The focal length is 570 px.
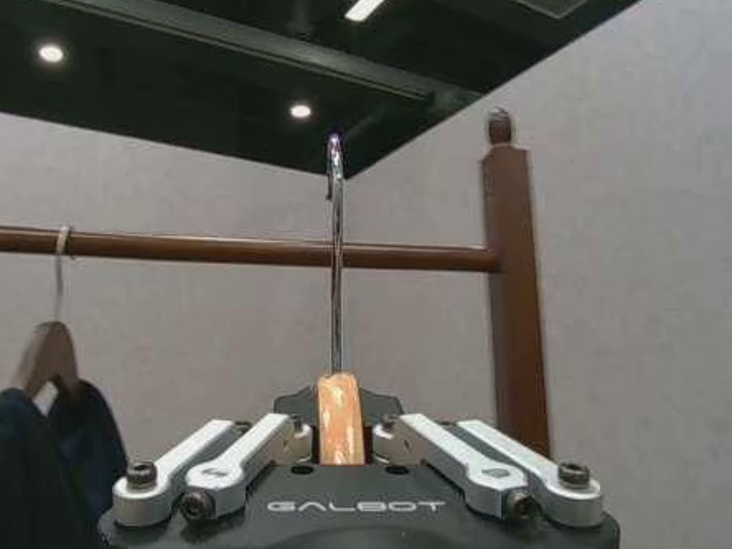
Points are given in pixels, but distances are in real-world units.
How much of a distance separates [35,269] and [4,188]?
0.271m

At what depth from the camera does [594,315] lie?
3.814 feet

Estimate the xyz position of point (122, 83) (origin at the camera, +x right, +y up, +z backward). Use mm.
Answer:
(-1561, 1238, -3495)

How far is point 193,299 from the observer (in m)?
1.327

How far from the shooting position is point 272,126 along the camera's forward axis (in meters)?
3.852

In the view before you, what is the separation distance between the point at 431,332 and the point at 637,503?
48.3 centimetres

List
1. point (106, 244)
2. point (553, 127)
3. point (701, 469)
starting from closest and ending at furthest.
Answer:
point (106, 244)
point (701, 469)
point (553, 127)

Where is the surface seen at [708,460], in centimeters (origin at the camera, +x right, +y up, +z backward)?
(54.1, -29.3, -98.7)

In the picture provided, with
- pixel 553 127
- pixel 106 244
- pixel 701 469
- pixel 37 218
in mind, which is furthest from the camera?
pixel 37 218

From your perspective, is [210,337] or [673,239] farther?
[210,337]

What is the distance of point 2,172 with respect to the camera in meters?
1.518

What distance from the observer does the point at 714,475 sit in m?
0.979

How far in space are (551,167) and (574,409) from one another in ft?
1.615

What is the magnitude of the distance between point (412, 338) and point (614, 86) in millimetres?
656

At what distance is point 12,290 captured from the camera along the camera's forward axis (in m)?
1.423

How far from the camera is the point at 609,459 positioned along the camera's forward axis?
1119mm

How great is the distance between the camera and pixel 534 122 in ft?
4.194

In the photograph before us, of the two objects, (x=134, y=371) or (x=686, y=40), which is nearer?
(x=686, y=40)

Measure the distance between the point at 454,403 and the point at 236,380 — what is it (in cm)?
49.6

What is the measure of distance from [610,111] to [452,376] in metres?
0.643

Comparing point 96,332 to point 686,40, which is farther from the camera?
point 96,332

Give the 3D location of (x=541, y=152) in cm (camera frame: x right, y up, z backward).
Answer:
(37.2, 26.3, -124.6)

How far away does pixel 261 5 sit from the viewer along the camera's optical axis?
10.670 feet
